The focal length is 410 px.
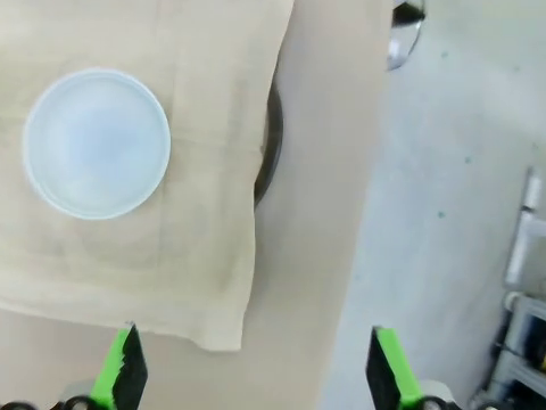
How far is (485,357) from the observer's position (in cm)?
161.6

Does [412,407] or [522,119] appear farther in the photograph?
[522,119]

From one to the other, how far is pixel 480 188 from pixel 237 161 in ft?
4.724

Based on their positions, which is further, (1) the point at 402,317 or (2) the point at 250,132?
(1) the point at 402,317

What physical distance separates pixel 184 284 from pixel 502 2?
1836 mm

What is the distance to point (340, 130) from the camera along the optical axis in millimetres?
391

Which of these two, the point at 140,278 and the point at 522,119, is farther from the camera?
the point at 522,119

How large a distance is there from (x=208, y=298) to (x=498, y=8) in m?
1.792

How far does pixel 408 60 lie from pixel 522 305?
1.117 m

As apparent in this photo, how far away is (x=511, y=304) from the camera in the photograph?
159.4 cm

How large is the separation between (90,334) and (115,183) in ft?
0.491

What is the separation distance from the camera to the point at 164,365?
14.77 inches

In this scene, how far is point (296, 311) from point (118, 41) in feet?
0.999

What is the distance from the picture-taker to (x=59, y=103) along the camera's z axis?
0.960 ft

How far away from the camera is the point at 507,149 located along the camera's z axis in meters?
1.534

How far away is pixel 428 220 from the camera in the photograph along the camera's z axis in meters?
1.469

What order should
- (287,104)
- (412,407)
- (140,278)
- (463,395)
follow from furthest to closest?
(463,395)
(287,104)
(140,278)
(412,407)

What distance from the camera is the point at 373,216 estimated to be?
1.416 meters

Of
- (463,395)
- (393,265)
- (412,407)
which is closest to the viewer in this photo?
(412,407)

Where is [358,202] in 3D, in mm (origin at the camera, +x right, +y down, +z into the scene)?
(85, -3, 404)

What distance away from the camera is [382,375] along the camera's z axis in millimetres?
132

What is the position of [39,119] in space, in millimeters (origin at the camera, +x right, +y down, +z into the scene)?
(-180, -69, 282)

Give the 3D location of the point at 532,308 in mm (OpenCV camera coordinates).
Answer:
(1109, 418, 1478)
